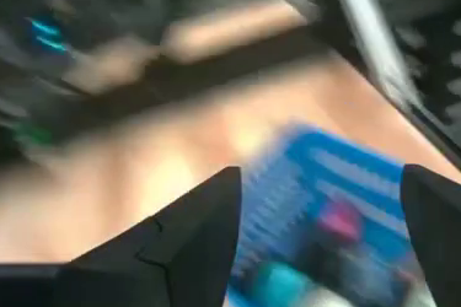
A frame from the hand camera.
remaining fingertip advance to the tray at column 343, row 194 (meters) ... 0.135
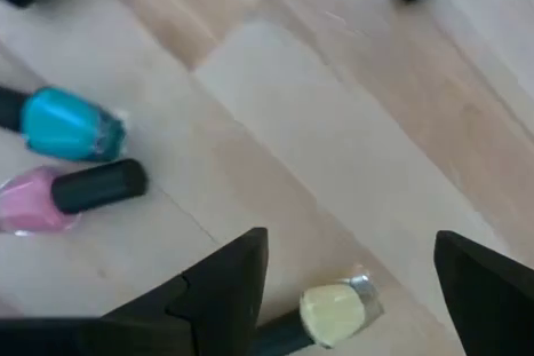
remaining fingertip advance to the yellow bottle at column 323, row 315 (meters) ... 0.033
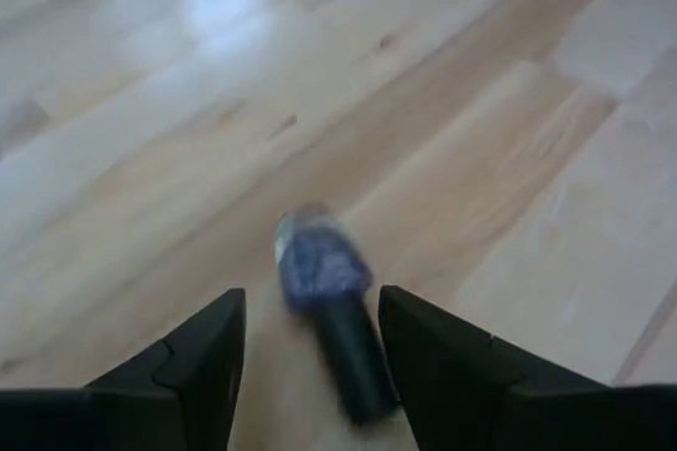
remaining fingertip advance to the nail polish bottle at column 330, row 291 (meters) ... 0.014
